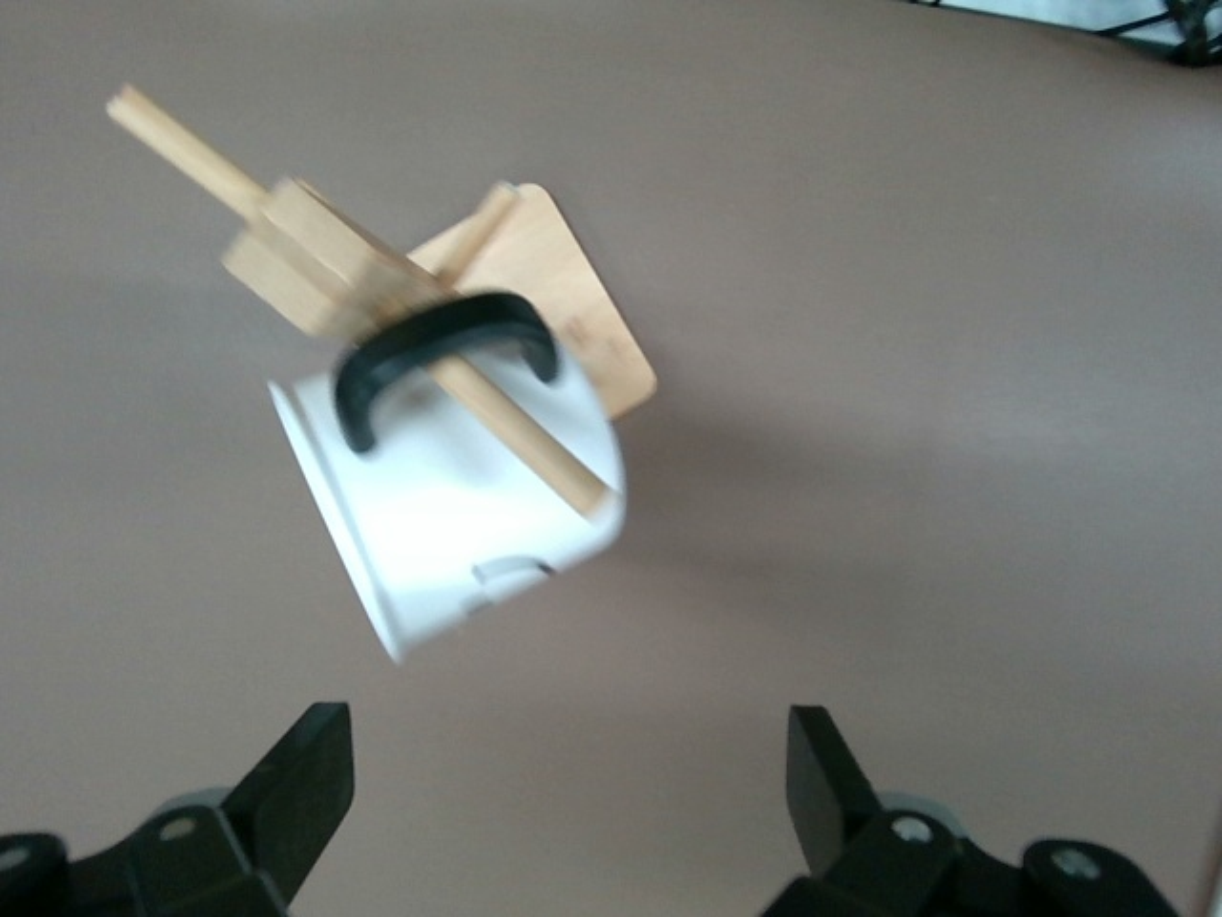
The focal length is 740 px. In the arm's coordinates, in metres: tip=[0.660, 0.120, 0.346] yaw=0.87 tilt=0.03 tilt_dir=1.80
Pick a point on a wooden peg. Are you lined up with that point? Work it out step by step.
Wooden peg: at (514, 428)
Where the gripper would land: (593, 525)
Offset right in the picture ≈ -0.013 m
Offset up in the picture ≈ 0.070 m
Picture right, in the arm's axes = (cos(yaw), sin(yaw)) = (cos(0.87), sin(0.87)) = (0.645, 0.764)
Picture up, in the arm's axes = (-sin(yaw), cos(yaw)) = (-0.764, 0.645)
Move = offset right · picture right + offset up · picture up = -0.013 · (0.645, 0.764) + 0.070 · (-0.764, 0.645) = (-0.062, 0.035) m
Target = tip + move = (0.660, 0.120) + (-0.062, 0.035) = (0.598, 0.155) m
Length of the move = √((-0.062)² + 0.035²) = 0.071 m
Lined up (within 0.02 m)? 0.071 ≥ 0.02, so no
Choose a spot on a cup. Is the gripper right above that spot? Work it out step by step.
Cup: at (461, 507)
Where the gripper would land: (593, 525)
Offset right in the picture ≈ -0.033 m
Offset up in the picture ≈ 0.048 m
Picture right, in the arm's axes = (cos(yaw), sin(yaw)) = (cos(0.87), sin(0.87)) = (0.645, 0.764)
Picture up, in the arm's axes = (-sin(yaw), cos(yaw)) = (-0.764, 0.645)
Move = offset right · picture right + offset up · picture up = -0.033 · (0.645, 0.764) + 0.048 · (-0.764, 0.645) = (-0.058, 0.006) m
Target = tip + move = (0.660, 0.120) + (-0.058, 0.006) = (0.602, 0.126) m
Length of the move = √((-0.058)² + 0.006²) = 0.058 m
Lined up (within 0.02 m)? 0.058 ≥ 0.02, so no
